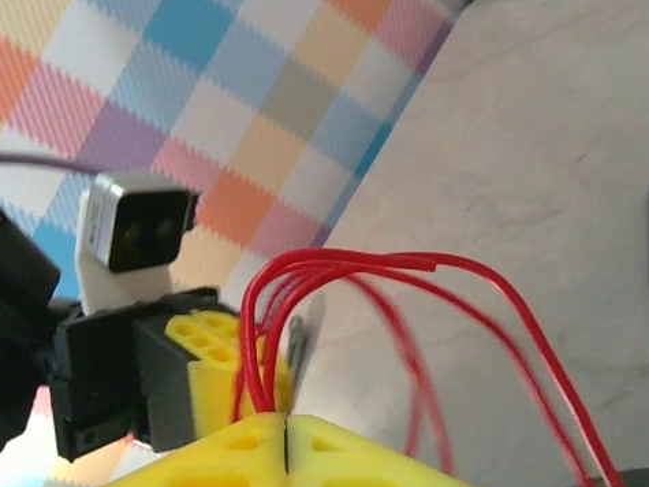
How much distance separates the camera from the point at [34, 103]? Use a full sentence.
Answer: The camera sees the point at [34, 103] at a depth of 616 millimetres.
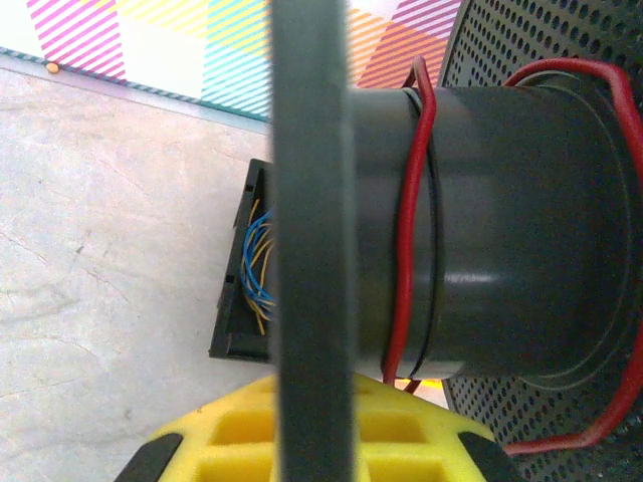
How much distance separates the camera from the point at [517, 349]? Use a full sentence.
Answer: The camera sees the point at [517, 349] at a depth of 90 millimetres.
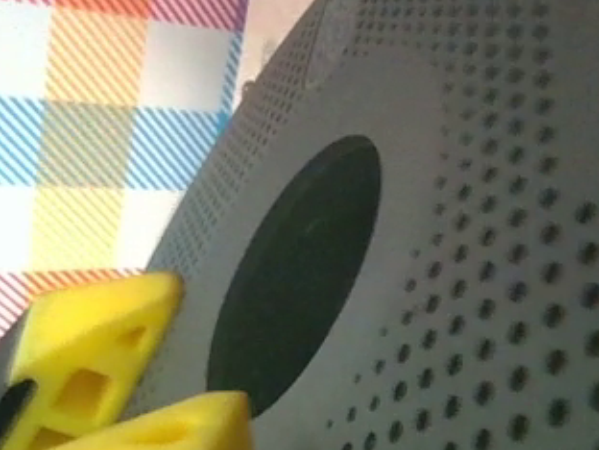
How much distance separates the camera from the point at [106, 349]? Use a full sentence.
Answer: The camera sees the point at [106, 349] at a depth of 176 millimetres.
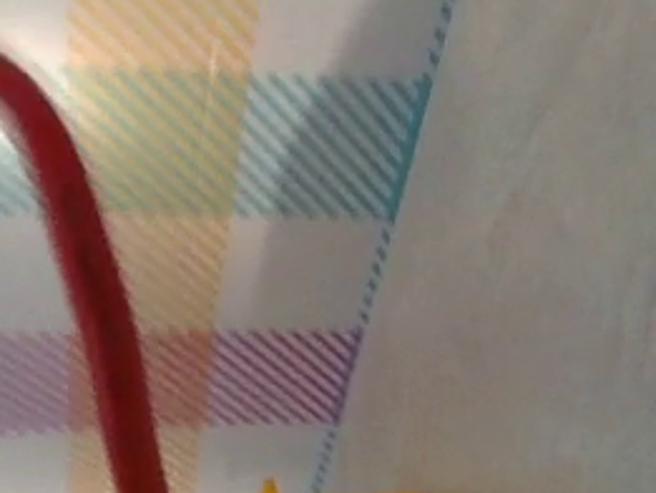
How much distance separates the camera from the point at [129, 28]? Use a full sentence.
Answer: The camera sees the point at [129, 28] at a depth of 455 millimetres.
